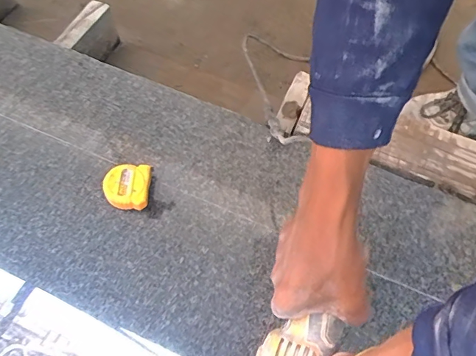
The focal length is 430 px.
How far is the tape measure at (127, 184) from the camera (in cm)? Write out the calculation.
Opposite edges: (101, 185), (150, 185)
Physical size ≈ 6.4 cm
Apparent size = 150 - 101 = 49 px
Distance from the camera = focal length · physical size / apparent size = 430 · 6.4 / 49 = 56.2 cm
